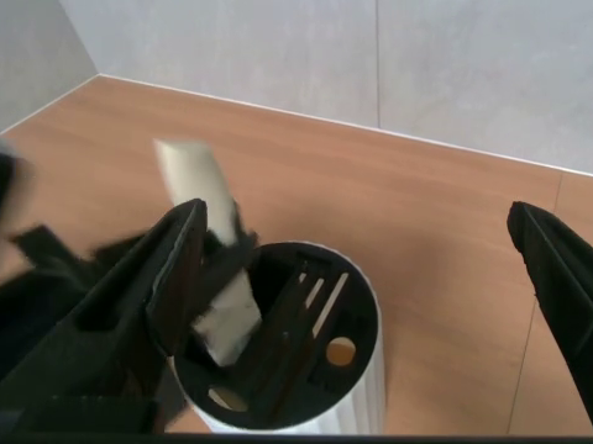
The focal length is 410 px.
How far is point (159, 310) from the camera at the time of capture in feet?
0.28

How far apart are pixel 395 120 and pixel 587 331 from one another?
2.093 feet

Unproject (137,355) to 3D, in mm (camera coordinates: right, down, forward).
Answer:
(-30, 25, 78)

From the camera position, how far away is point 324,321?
276mm

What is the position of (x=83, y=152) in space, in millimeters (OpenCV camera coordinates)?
(-419, -139, 831)

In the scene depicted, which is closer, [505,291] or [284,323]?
[284,323]

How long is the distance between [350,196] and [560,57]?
1.094 feet

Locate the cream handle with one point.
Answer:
[199,183]

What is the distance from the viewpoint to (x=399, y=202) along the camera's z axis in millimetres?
588

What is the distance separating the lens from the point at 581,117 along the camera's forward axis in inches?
20.32

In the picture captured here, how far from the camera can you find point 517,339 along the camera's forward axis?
1.385 feet

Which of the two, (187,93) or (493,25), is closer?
(493,25)

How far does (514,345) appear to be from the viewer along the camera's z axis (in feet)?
1.37

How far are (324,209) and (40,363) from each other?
0.55m

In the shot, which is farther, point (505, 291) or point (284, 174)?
point (284, 174)

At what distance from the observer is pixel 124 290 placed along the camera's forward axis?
0.09 metres

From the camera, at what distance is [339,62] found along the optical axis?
65.0 centimetres

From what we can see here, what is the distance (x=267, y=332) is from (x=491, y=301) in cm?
31.0
